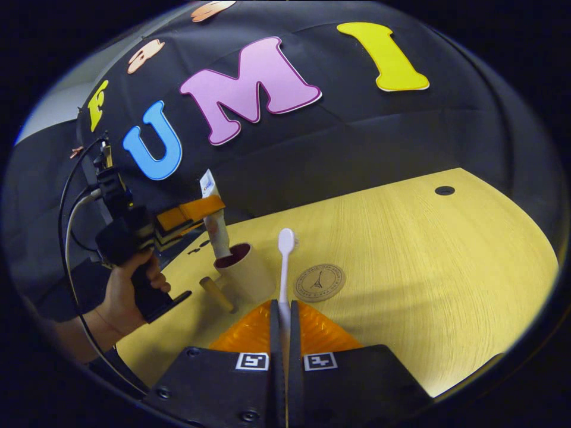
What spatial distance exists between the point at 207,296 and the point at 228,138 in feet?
1.594

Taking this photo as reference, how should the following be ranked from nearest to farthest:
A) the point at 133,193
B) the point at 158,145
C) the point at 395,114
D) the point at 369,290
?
the point at 369,290 → the point at 395,114 → the point at 158,145 → the point at 133,193

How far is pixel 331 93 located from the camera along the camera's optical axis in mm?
389

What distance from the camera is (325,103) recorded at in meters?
0.409

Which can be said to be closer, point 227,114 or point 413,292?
point 413,292

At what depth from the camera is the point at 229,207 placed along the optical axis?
68.2cm

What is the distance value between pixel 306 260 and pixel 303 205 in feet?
0.997

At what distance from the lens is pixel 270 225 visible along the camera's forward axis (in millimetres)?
593

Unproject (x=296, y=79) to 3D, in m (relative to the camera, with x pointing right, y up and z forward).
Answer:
(0.034, 0.396, 0.380)

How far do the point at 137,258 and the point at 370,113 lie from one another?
0.581 m

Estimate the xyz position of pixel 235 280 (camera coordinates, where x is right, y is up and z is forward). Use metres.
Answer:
(-0.077, -0.119, 0.275)

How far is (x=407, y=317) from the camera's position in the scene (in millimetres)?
155

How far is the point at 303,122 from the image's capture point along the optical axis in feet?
1.486

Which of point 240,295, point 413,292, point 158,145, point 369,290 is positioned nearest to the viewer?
point 413,292

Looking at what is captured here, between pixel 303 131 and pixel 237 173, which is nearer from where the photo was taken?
pixel 303 131

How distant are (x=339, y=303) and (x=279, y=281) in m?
0.135

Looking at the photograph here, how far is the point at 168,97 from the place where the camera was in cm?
43.4

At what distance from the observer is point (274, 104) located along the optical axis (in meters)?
0.432

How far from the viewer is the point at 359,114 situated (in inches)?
16.10

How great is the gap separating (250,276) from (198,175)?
490 millimetres

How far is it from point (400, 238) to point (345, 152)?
30.9 cm

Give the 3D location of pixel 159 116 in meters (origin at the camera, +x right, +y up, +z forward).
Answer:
(-0.433, 0.394, 0.478)

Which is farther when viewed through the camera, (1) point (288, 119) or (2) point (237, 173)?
(2) point (237, 173)
